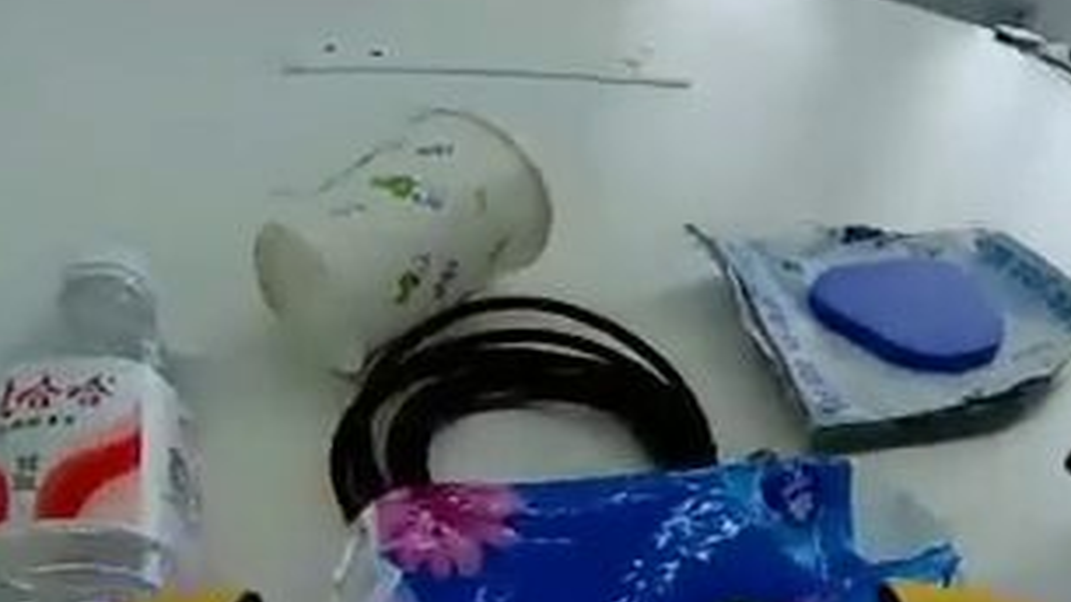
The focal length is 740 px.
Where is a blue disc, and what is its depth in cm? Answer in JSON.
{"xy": [915, 316], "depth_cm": 29.6}
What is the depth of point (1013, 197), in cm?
50.0
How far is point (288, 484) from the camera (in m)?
0.192
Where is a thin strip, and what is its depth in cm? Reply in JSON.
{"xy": [491, 71], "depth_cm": 47.9}
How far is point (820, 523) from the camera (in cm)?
17.5
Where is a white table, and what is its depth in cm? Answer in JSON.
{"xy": [124, 110], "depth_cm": 35.7}
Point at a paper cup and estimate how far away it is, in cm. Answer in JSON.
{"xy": [404, 236], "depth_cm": 21.4}
